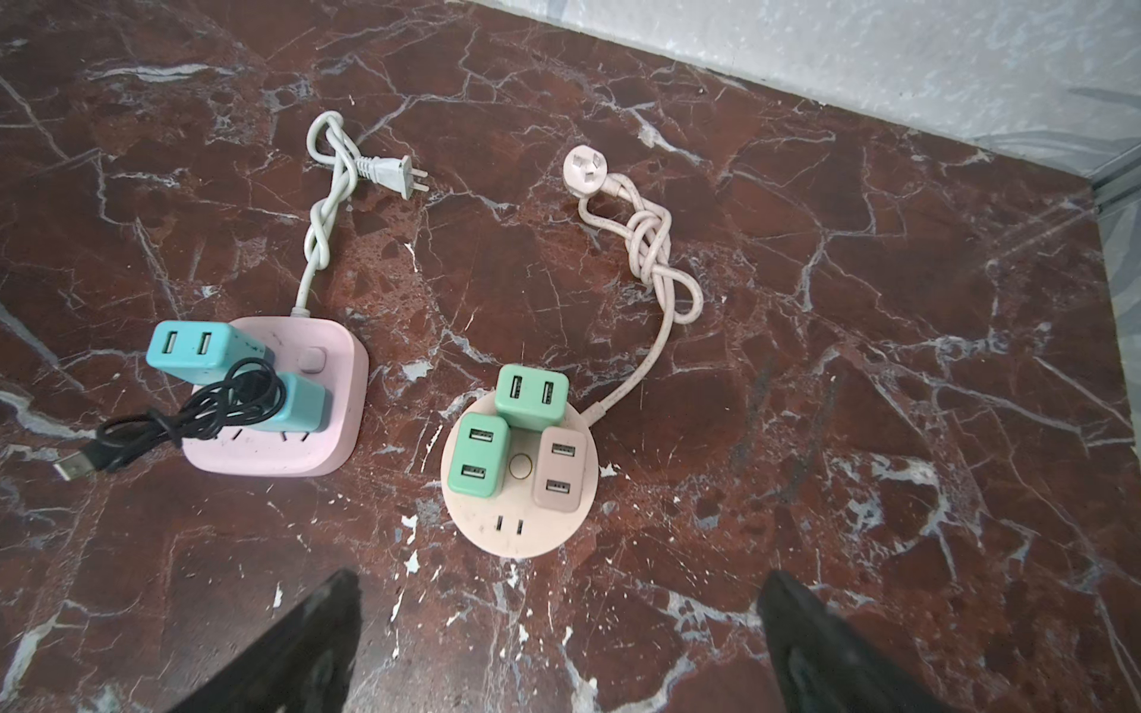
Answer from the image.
Give the 3D coordinates of the pink power strip relative to the camera origin, in cm, with the axis convention x right, y up, z backward.
=> [-16.3, 0.8, -27.2]
where is the teal adapter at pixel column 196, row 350 relative to the camera? answer as x, y, z in cm, using x right, y up, z backward.
=> [-18.6, 0.5, -20.8]
how far is the round beige socket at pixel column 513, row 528 from the camera along each axis (x right, y up, z backward)? give three numbers in cm.
=> [-2.6, -9.7, -24.6]
